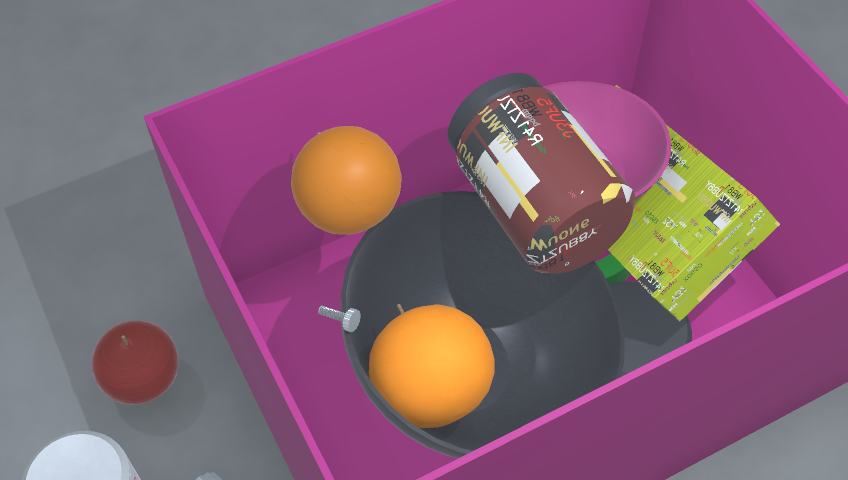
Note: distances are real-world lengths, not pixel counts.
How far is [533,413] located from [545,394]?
0.058 ft

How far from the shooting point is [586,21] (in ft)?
2.81

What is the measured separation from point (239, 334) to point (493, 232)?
0.660 ft

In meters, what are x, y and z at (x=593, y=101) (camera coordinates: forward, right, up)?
(0.842, 0.127, 0.104)

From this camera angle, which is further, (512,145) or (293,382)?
(293,382)

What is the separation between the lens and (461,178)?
94.0 centimetres

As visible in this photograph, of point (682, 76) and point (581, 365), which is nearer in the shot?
point (581, 365)

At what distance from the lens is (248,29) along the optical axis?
3.465 feet

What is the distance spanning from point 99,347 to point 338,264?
19.9 centimetres

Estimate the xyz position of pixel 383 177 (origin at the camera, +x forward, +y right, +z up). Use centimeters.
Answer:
(71.4, -2.6, 4.0)

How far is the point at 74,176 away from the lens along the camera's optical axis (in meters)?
0.96

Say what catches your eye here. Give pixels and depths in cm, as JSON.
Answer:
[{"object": "bolt", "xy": [345, 317], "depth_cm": 69.6}]

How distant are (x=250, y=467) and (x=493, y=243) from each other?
239 mm

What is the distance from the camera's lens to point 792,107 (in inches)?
30.07

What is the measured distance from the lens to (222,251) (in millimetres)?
857

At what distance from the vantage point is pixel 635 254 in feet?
2.56

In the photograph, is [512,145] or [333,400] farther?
[333,400]

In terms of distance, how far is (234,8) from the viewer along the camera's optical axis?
3.515 feet
